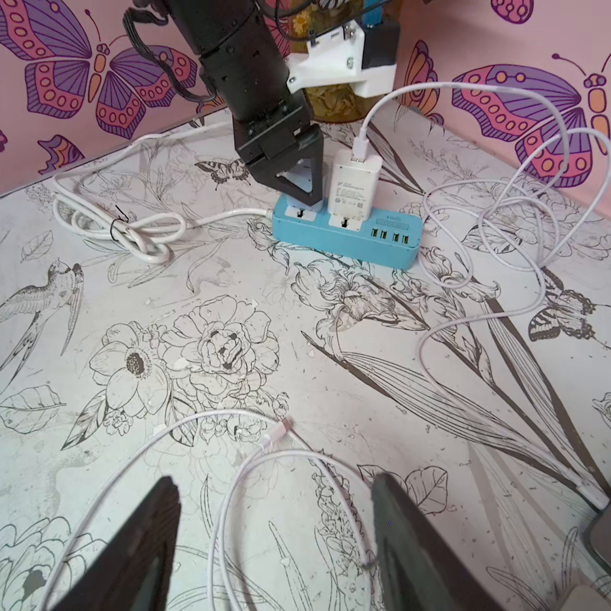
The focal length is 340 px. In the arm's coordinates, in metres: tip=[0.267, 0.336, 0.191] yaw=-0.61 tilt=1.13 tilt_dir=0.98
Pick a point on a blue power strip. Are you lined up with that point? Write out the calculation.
Blue power strip: pixel (382, 240)
Going straight down, the gripper lands at: (283, 552)
Error right in the picture: about 0.104 m
Error up in the picture: about 0.245 m
Picture right, in the arm's axes = (cos(yaw), sin(yaw)) = (cos(-0.61), sin(-0.61)) = (0.820, -0.573)
Picture up, in the arm's axes = (-sin(yaw), cos(yaw)) = (0.573, 0.820)
Move = error right * picture right + error up * picture up = 0.104 * (0.820, -0.573) + 0.245 * (0.573, 0.820) = (0.226, 0.141) m
New position = tip + move = (0.267, 0.336) + (0.226, 0.141) = (0.493, 0.477) m
Distance to move = sqrt(0.226^2 + 0.141^2) = 0.266 m
Lined up (within 0.02 m)? 0.266 >= 0.02, so no
